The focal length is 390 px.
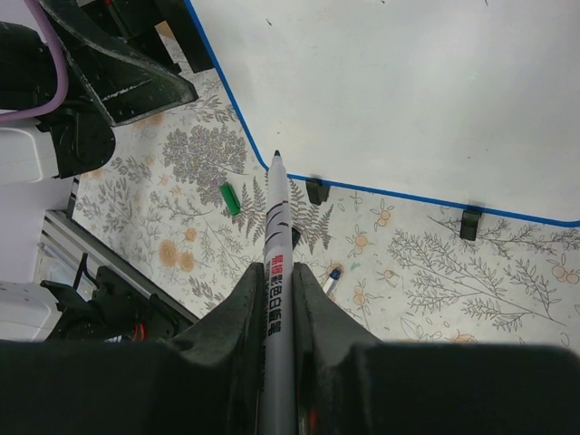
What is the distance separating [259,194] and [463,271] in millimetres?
240

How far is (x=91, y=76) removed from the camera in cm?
28.9

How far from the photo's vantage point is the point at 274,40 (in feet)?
0.999

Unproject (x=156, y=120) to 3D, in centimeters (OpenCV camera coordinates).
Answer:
(-19.7, -14.3, 57.3)

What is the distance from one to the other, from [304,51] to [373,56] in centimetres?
5.7

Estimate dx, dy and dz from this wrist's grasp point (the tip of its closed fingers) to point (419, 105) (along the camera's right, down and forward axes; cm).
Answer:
(9.6, -10.0, 13.2)

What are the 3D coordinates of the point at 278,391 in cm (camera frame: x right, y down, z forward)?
(-0.3, 4.2, 9.4)

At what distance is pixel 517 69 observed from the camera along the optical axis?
8.92 inches

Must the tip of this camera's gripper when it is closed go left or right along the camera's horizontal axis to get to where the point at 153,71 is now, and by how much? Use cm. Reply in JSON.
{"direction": "left", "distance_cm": 9.3}

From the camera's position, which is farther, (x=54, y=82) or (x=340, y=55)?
(x=54, y=82)

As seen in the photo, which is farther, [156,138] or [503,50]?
[156,138]

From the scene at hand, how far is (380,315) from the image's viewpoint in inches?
15.65

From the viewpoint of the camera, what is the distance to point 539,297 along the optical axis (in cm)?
32.5

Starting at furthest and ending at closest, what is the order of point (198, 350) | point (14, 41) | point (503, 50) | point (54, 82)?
point (54, 82), point (14, 41), point (503, 50), point (198, 350)

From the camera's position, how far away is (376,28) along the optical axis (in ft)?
0.830

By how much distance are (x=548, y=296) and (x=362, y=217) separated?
0.571 ft

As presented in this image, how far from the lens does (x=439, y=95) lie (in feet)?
0.877

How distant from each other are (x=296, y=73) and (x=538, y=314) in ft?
0.920

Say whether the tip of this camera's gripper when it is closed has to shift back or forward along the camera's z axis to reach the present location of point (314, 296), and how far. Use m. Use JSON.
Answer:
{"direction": "back", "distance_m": 0.045}

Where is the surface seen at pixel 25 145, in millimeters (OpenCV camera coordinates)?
(-244, -67, 354)

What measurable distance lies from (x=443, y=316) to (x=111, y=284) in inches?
19.88

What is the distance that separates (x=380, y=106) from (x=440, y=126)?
4.7cm

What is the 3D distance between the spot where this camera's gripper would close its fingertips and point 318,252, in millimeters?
287

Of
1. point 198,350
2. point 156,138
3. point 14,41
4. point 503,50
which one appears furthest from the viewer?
point 156,138

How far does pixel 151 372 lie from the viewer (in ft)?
0.107

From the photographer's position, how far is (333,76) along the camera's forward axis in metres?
0.302

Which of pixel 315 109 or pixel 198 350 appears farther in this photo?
pixel 315 109
